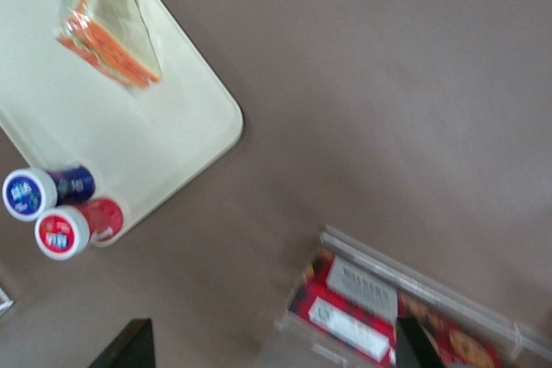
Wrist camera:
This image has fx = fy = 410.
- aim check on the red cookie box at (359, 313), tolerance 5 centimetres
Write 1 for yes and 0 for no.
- 0
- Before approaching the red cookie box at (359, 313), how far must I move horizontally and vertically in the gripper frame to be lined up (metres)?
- Move the gripper 0.06 metres to the right and 0.09 metres down.
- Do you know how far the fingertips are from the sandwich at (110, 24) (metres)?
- That's about 0.37 metres.
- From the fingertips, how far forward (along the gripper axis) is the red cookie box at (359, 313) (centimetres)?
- The red cookie box at (359, 313): 20 centimetres.
